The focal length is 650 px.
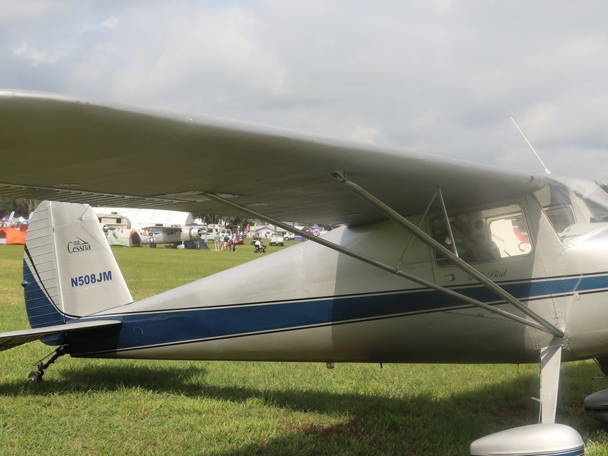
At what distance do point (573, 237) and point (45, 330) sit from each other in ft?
16.6

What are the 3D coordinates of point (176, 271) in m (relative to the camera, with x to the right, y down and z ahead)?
(-4.85, 1.67, 24.96)

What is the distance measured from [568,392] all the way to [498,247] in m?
3.15

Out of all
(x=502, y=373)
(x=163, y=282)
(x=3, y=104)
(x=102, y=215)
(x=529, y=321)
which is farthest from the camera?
(x=102, y=215)

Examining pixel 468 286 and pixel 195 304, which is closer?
pixel 468 286

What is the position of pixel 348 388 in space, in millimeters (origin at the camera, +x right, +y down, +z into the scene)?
(508, 1816, 7287)

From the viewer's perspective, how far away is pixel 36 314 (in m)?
7.15

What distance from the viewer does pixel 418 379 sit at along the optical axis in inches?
306

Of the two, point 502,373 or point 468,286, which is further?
point 502,373

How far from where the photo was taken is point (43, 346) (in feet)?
30.8

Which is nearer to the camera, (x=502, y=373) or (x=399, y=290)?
(x=399, y=290)

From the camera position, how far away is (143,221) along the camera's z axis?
198ft

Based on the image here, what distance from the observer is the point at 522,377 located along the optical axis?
7986mm

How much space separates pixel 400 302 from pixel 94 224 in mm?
3854

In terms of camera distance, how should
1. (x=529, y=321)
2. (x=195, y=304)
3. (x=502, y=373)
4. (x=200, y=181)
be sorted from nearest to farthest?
(x=200, y=181) → (x=529, y=321) → (x=195, y=304) → (x=502, y=373)

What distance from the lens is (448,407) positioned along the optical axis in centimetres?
645

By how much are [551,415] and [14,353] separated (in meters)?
6.95

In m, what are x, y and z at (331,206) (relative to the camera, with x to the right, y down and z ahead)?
(0.22, -0.17, 5.14)

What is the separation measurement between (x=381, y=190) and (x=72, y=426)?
3264 mm

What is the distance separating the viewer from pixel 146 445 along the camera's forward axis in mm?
5029

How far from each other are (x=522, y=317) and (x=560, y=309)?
281 millimetres

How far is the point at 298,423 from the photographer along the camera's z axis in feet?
19.0

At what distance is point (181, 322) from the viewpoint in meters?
6.26
